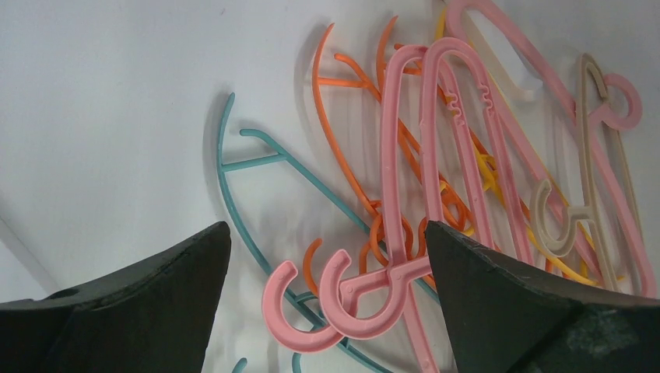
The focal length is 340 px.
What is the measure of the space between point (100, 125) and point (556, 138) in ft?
1.636

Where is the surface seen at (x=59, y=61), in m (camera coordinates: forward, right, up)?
(0.281, -0.231, 0.107)

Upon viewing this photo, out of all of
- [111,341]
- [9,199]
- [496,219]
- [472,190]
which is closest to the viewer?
[111,341]

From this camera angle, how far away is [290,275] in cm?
26.4

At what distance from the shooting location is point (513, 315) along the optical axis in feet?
0.259

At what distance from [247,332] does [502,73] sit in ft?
1.312

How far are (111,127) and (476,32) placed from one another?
0.406 metres

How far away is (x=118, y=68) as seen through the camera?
0.292m

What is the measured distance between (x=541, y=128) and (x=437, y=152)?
160mm

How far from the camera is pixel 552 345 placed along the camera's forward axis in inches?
2.58

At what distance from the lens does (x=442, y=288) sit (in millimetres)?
129

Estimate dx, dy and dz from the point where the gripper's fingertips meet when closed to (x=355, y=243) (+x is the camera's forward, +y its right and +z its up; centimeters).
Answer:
(17.4, 2.4, -3.6)

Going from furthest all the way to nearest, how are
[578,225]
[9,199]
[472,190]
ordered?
[578,225]
[472,190]
[9,199]

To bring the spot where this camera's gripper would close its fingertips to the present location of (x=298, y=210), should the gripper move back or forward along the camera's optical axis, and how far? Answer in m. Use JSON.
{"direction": "forward", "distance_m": 0.165}

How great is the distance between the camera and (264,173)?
12.26 inches

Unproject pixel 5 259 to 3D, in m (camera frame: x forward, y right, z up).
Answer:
(0.244, -0.240, -0.053)

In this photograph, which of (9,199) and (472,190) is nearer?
(9,199)

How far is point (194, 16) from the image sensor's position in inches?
12.51

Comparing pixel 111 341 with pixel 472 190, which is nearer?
pixel 111 341

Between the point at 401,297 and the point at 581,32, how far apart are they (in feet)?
1.504

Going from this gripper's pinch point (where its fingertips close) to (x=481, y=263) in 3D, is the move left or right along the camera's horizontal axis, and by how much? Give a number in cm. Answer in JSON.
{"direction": "right", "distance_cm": 4.4}

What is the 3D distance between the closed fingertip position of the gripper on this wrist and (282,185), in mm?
172

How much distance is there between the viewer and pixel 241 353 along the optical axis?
280 millimetres

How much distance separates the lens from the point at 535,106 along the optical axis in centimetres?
41.7

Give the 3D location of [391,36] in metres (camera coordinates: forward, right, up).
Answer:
(0.374, 0.068, 0.170)

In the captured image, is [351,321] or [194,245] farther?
[351,321]

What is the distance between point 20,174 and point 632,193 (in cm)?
66.5
